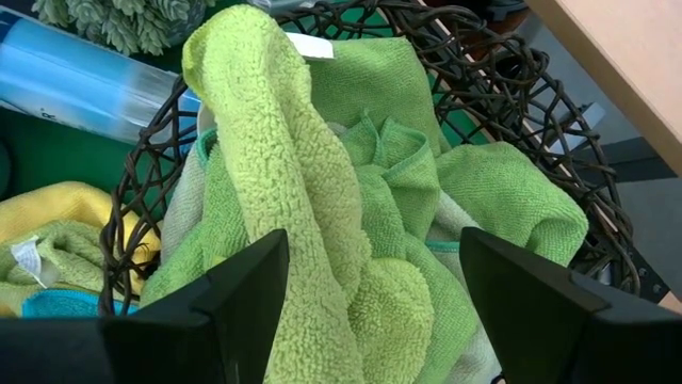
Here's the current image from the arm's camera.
how much left or right till im lined up with the green towel at (67, 244)
Left by 20.0 centimetres
The succulent plant at (126, 25) sideways from the fingers: how far?
Left by 14.7 centimetres
From fingertips to the black basket at (498, 86), what's the distance?
20.9 centimetres
